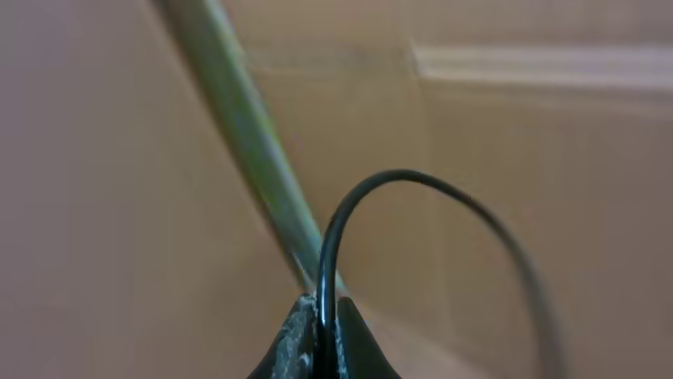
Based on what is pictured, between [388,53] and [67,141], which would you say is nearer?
[388,53]

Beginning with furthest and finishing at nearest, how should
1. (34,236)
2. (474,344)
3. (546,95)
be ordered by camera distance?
(474,344), (34,236), (546,95)

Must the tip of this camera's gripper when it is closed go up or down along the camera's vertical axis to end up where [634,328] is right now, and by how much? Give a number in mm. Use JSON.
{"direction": "down", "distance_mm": 74}

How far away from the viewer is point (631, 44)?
0.525 feet

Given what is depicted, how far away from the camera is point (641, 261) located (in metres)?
0.224

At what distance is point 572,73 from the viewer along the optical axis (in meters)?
0.182

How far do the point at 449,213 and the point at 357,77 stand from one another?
14.7 cm

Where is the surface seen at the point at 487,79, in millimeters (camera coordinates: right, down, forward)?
(97, -68, 213)

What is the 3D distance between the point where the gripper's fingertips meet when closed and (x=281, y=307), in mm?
466

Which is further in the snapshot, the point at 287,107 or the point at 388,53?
the point at 287,107

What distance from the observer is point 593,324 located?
0.939 feet

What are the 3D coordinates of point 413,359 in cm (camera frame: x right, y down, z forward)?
(12.5, 26.6, 52.5)

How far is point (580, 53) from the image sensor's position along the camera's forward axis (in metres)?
0.174

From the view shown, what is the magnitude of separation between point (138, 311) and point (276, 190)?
21.2cm

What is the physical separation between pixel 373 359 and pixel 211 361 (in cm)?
46.8

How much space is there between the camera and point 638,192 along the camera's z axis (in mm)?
198

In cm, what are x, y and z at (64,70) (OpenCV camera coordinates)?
(-21.8, -9.6, 27.4)

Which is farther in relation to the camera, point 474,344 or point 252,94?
point 474,344

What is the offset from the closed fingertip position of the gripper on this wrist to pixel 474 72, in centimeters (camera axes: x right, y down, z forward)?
(9.0, -10.8, 12.1)

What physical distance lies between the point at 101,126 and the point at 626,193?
400 mm

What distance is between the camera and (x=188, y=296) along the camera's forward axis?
15.94 inches

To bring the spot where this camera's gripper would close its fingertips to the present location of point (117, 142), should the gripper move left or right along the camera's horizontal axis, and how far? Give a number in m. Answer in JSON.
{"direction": "left", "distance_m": 0.200}

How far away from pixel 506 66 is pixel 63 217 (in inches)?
14.38

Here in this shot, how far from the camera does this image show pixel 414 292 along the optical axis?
45.1 centimetres

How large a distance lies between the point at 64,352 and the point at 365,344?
38.4cm

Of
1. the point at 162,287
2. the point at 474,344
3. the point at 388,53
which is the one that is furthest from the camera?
the point at 474,344

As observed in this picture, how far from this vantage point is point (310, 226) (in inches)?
20.62
